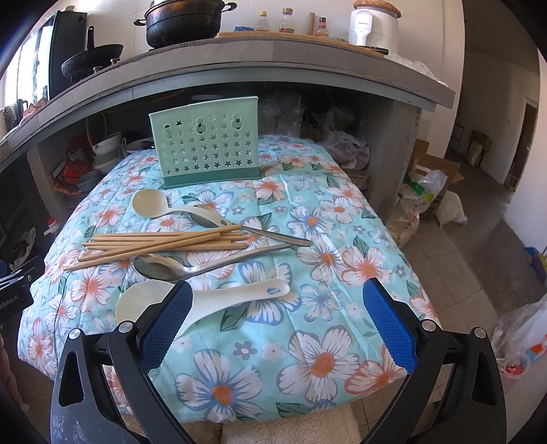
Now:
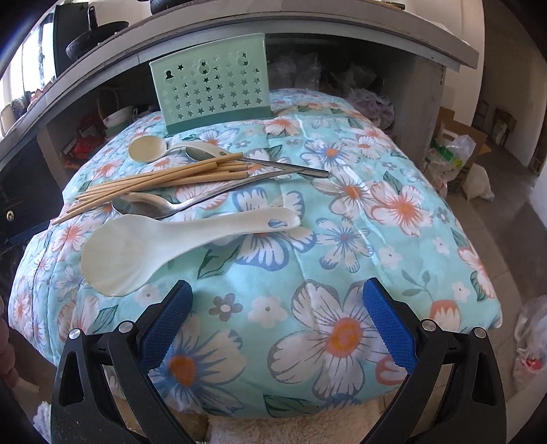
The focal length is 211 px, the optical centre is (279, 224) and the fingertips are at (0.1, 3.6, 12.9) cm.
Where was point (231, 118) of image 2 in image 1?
[224, 176]
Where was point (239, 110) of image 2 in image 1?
[231, 170]
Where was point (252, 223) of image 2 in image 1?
[256, 292]
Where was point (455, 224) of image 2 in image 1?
[411, 276]
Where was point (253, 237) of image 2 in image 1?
[257, 301]
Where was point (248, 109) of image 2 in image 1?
[239, 169]
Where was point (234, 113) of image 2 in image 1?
[227, 171]
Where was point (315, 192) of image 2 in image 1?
[299, 263]
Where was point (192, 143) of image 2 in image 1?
[194, 208]
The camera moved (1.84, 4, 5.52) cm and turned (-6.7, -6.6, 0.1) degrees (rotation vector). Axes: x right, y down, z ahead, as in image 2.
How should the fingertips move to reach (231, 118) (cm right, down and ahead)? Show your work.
Match in image 1: (224, 176)
Lens distortion: too large to triangulate
Depth by eye ≈ 28.4 cm
Right of the camera ≈ -7.3 cm
Down from the camera ≈ -16.1 cm
Offset = (right, down, depth) - fingertips = (-7.3, -16.1, 28.4) - (0.1, 3.6, 12.9) = (-7.4, -19.7, 15.5) cm
Between the fingers? no
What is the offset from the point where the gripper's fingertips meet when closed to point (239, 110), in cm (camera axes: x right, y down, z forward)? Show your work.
Match in image 1: (231, 170)
Lens distortion: too large to triangulate
Depth by eye ≈ 28.2 cm
Right of the camera ≈ -6.1 cm
Down from the camera ≈ -17.3 cm
Offset = (right, down, depth) - fingertips = (-6.1, -17.3, 28.2) - (0.1, 3.6, 12.9) = (-6.2, -20.9, 15.3) cm
Between the fingers? no
